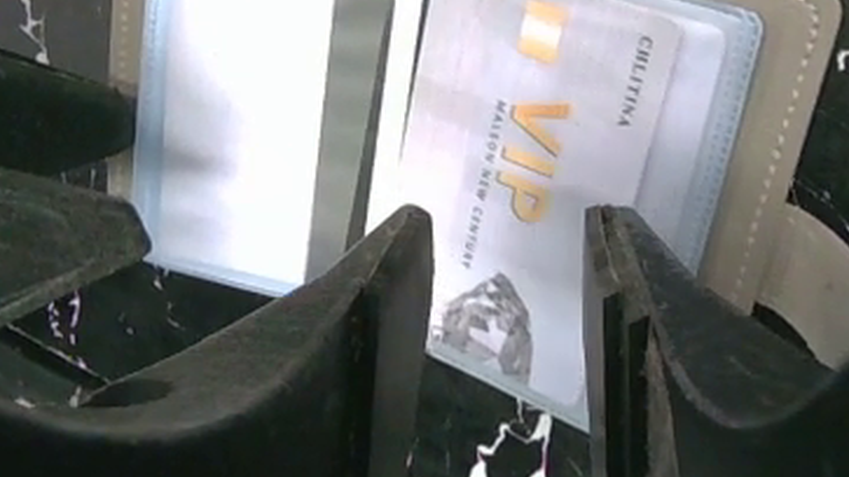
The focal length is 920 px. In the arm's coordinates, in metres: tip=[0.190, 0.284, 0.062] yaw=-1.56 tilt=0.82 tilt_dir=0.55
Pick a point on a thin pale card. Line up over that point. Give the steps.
Thin pale card: pixel (541, 85)
Spot straight below the gripper: (597, 173)
Error right in the image ~ -0.012 m
Error up in the image ~ 0.016 m
Image right, in the arm's axes = (cos(yaw), sin(yaw)) = (cos(-1.56), sin(-1.56)) = (0.011, -1.000)
Image up, in the arm's axes = (-sin(yaw), cos(yaw)) = (1.000, 0.011)
Move = error right * image right + error up * image up = -0.012 * (0.011, -1.000) + 0.016 * (1.000, 0.011) = (0.016, 0.012) m
Goal = tip + move = (0.190, 0.284) + (0.016, 0.012) = (0.206, 0.296) m
Length of the move = sqrt(0.016**2 + 0.012**2) = 0.02000 m
Lined up before the move (within 0.02 m)? 0.02000 >= 0.02, so no
